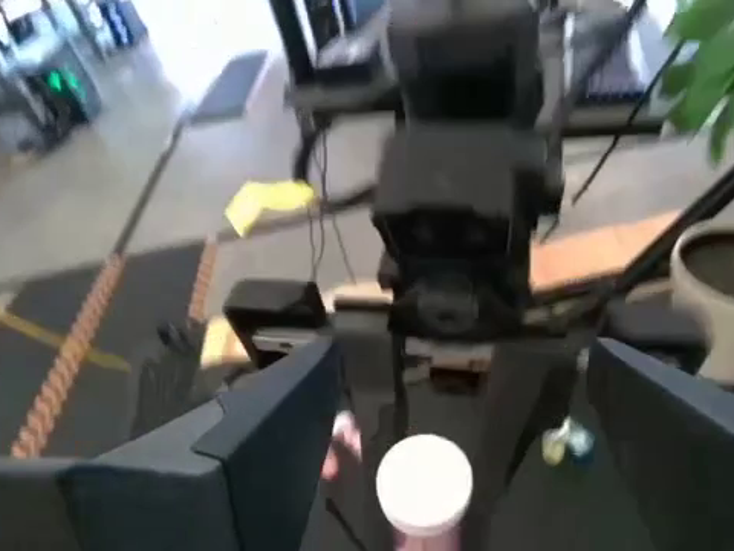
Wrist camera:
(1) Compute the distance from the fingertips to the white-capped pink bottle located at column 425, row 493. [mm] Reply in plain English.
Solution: Distance from the fingertips to the white-capped pink bottle located at column 425, row 493: 43 millimeters.
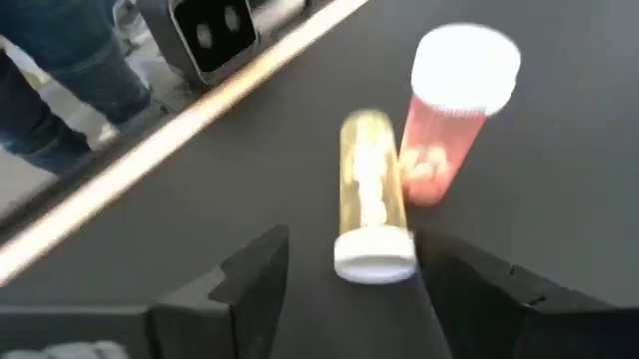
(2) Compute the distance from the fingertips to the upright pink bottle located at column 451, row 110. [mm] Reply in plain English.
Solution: Distance from the fingertips to the upright pink bottle located at column 451, row 110: 50 millimeters.
